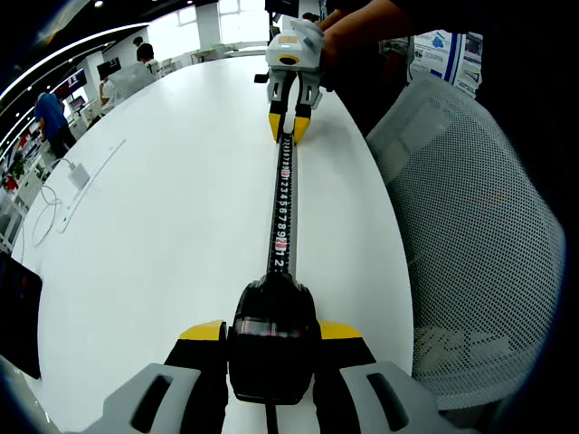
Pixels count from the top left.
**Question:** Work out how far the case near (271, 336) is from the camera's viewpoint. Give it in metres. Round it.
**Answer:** Around 0.08 metres

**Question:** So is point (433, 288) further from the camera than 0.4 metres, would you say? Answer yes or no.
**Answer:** No

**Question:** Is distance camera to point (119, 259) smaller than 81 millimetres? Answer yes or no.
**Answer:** No

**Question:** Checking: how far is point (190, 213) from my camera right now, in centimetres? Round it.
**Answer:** Around 22 centimetres

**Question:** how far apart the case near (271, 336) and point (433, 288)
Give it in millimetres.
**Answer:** Around 202 millimetres

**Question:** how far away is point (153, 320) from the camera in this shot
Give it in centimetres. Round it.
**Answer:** Around 15 centimetres

